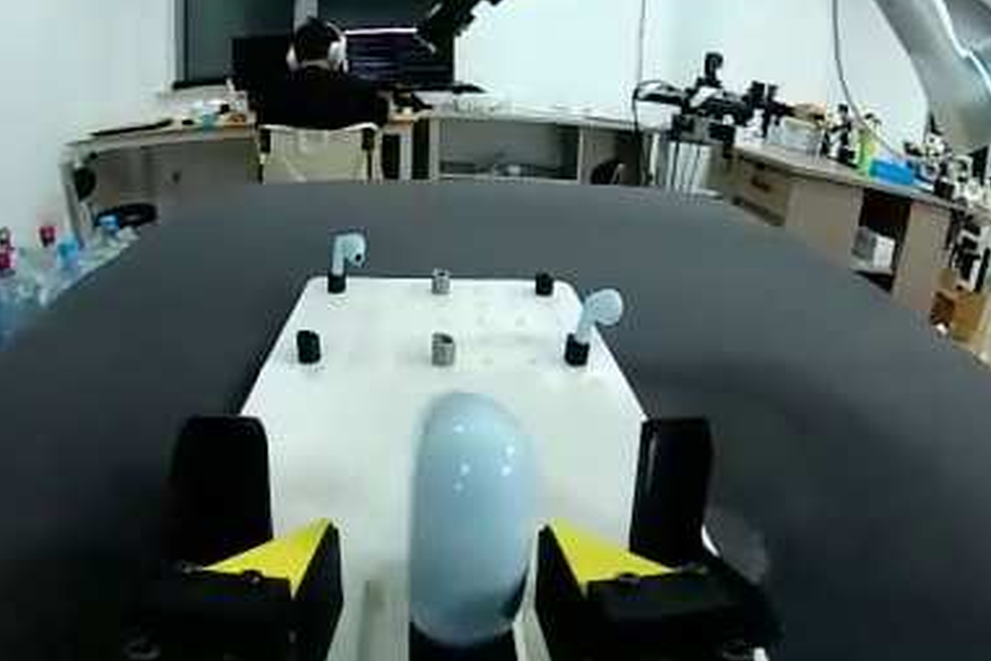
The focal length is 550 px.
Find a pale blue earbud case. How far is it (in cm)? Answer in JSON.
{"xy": [464, 513], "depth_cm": 9.0}
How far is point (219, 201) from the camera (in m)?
0.579
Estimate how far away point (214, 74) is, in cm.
268.1
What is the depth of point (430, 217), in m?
0.505
